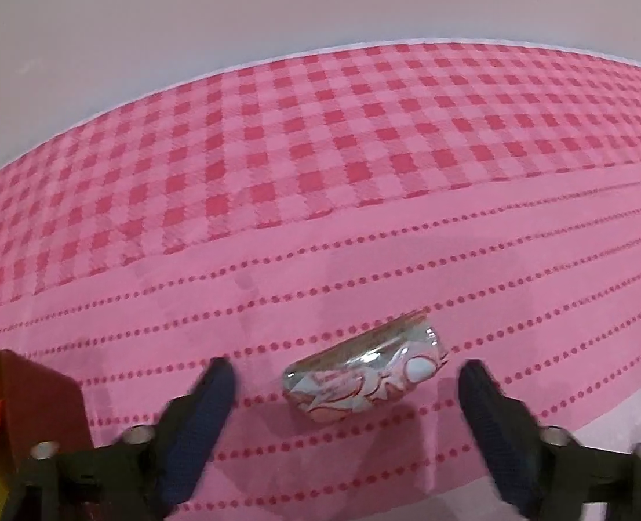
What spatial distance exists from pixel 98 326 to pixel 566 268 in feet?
0.763

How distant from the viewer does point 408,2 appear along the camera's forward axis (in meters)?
0.226

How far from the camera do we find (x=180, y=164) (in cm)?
19.8

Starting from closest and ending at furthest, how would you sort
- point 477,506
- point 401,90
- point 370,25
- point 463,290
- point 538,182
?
point 477,506 → point 463,290 → point 538,182 → point 401,90 → point 370,25

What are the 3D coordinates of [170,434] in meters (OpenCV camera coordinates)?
(-0.035, 0.039, 0.069)

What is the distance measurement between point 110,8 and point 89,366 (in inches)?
9.31

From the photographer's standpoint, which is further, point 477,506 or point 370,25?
point 370,25

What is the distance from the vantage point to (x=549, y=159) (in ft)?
0.592

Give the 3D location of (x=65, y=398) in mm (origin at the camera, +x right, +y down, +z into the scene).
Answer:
(-115, 60, 120)

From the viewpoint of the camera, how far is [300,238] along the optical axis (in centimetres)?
16.4

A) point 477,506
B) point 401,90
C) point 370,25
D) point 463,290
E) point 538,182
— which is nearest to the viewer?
point 477,506

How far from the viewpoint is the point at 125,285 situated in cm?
16.0

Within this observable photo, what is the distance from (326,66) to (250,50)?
63 millimetres

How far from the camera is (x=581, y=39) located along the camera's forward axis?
0.832ft

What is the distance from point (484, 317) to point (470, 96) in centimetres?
16.0

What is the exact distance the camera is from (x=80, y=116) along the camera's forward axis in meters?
0.238

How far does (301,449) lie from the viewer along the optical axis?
119mm

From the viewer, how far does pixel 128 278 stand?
0.530 ft

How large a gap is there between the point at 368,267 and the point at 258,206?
64 millimetres

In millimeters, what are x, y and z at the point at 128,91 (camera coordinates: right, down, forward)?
(-159, -137, 239)

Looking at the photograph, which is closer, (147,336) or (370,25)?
(147,336)

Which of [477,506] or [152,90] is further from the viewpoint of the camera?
[152,90]

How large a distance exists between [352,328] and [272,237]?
0.187 feet
